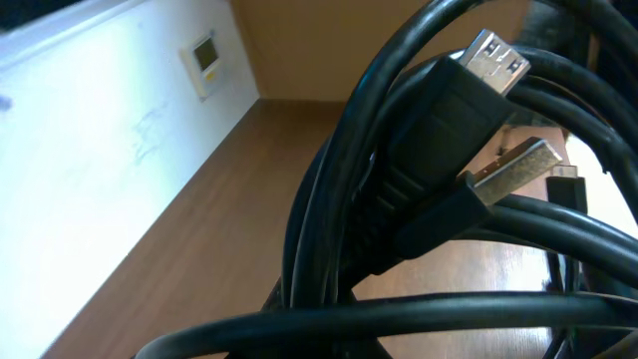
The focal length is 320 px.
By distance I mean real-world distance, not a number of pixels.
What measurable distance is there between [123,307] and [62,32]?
461 mm

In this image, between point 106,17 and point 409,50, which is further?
point 106,17

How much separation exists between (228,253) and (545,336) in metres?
0.511

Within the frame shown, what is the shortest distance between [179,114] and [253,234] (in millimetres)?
333

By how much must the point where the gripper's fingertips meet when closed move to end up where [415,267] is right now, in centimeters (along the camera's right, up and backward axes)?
(15.7, -11.0, -43.3)

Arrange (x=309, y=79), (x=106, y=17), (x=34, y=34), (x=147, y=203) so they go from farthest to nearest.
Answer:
(x=309, y=79)
(x=147, y=203)
(x=106, y=17)
(x=34, y=34)

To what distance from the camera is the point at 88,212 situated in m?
0.560

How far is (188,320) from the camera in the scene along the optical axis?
0.523 meters

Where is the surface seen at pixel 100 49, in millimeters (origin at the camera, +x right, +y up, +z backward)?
(-377, 224, -550)

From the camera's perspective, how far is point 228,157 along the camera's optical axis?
0.829 metres

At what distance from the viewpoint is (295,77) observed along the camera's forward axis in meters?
0.949

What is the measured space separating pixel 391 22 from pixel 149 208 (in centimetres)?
68.6

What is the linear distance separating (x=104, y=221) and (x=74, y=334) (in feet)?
0.623

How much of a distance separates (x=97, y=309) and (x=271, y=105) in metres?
0.671

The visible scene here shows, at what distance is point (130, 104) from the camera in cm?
61.3

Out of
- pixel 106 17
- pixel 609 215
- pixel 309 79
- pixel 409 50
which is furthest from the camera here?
pixel 309 79

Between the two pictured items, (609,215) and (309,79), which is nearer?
(609,215)

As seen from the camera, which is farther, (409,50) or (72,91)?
(72,91)

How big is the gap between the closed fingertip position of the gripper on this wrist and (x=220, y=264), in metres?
0.543

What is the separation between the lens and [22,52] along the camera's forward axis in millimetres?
458

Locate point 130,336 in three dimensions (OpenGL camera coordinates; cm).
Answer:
(-30.7, -25.3, -51.9)

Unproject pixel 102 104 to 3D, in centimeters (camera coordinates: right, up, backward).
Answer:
(-38.2, 13.3, -56.3)

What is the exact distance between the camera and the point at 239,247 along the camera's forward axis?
24.21 inches

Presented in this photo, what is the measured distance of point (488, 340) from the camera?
43.5cm

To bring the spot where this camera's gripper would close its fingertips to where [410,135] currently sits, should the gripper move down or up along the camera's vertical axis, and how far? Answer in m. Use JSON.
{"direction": "up", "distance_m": 0.044}

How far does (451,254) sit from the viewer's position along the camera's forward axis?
53.6cm

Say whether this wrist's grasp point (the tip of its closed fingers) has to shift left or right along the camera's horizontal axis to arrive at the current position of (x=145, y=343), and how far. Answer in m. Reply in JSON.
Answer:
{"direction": "left", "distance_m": 0.275}
